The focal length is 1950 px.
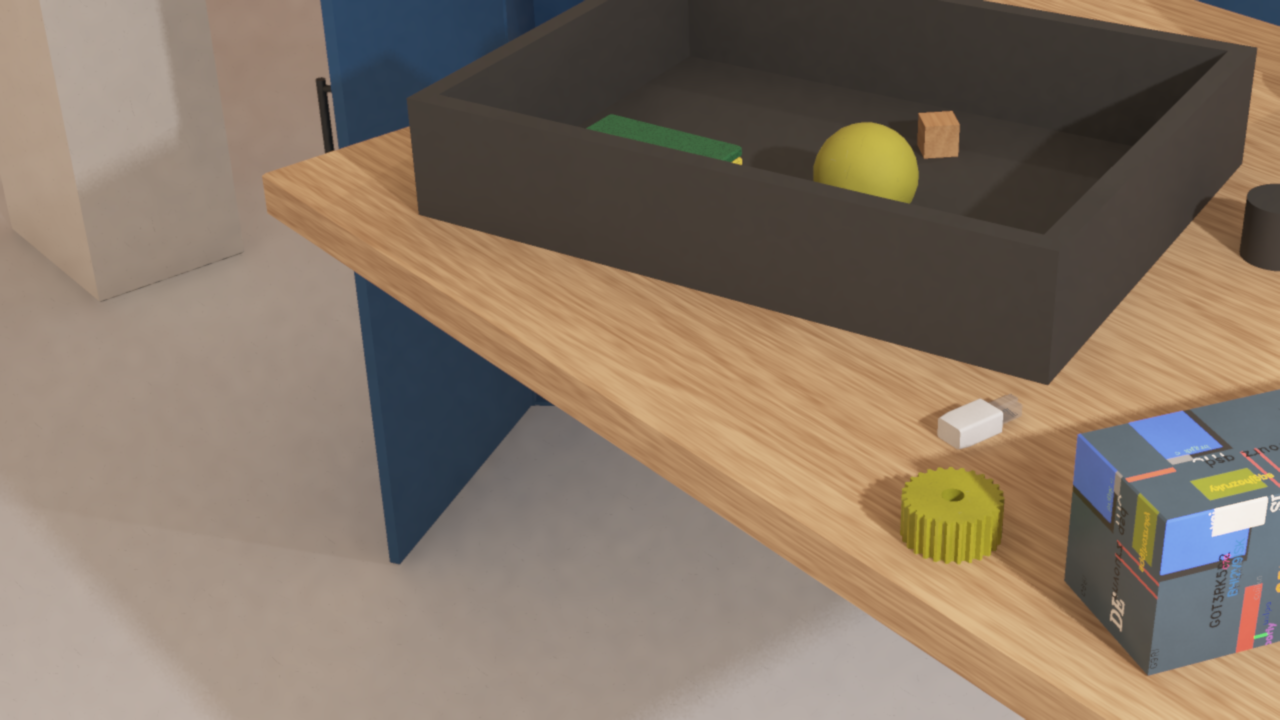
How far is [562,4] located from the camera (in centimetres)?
259.8

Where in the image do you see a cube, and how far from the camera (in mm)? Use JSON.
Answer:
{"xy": [938, 134], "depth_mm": 1193}

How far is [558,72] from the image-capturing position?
1228 millimetres

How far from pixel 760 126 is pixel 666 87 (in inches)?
3.63

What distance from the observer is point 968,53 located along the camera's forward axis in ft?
4.064

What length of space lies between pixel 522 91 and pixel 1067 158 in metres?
0.337

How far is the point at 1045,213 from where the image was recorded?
1129 millimetres

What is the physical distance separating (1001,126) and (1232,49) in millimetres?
154

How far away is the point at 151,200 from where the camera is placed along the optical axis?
298.1cm

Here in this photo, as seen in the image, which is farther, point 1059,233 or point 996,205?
point 996,205

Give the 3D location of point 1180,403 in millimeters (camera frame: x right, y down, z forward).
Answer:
(264, 21, 951)

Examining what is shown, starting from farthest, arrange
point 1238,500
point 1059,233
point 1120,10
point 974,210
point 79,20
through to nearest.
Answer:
point 79,20 > point 1120,10 > point 974,210 > point 1059,233 > point 1238,500

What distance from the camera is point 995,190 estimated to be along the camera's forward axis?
1.157 metres

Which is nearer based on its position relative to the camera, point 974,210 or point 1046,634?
point 1046,634

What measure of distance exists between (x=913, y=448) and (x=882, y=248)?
117 mm

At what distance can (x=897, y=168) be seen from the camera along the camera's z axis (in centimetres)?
108.7

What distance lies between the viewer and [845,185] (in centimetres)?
109.0

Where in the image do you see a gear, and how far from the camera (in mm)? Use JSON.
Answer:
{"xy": [952, 515], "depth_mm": 840}

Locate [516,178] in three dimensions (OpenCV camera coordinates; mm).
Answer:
(-70, -103, 1106)
